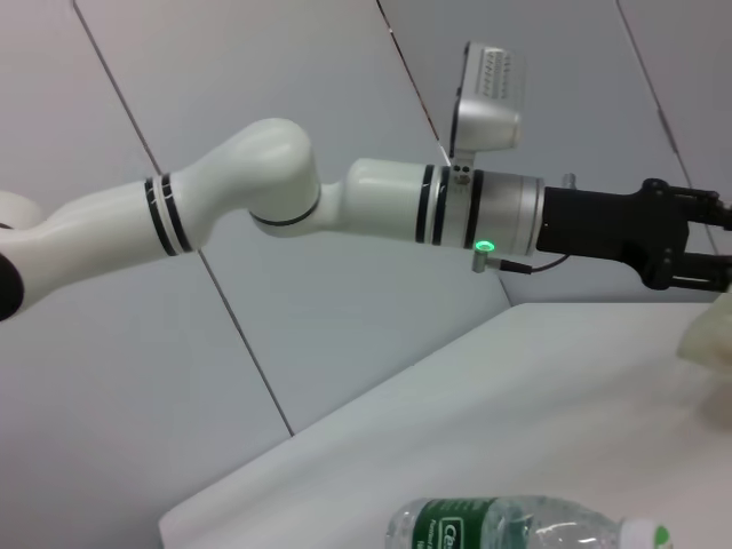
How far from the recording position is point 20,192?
81.6 centimetres

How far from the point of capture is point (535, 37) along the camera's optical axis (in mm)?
790

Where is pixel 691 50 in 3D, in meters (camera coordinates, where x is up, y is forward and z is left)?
(0.207, 0.641, -0.291)

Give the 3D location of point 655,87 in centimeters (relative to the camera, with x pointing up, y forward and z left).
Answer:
(18.7, 69.2, -27.9)

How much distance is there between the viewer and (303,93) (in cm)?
95.9

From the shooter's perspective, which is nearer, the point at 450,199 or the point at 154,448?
the point at 450,199

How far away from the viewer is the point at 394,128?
1016 mm

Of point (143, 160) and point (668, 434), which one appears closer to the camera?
point (668, 434)

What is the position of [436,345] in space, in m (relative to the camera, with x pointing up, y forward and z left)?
(-0.104, 1.037, -0.094)

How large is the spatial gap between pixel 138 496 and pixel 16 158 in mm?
432

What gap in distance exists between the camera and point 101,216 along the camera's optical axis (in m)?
0.489

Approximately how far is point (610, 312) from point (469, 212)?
0.426m

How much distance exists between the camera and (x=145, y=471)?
868mm

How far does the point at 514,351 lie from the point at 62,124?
0.612 metres

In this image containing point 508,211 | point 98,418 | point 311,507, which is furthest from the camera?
point 98,418

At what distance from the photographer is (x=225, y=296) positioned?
91.0 centimetres

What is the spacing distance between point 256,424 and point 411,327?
0.860 ft

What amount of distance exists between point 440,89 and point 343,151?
164 millimetres

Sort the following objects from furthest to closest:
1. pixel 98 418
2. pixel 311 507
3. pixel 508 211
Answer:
pixel 98 418
pixel 311 507
pixel 508 211

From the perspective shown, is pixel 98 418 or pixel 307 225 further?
pixel 98 418

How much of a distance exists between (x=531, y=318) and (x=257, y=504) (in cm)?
44.5

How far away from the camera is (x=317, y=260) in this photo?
96.3 centimetres

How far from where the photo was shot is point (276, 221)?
0.515 metres
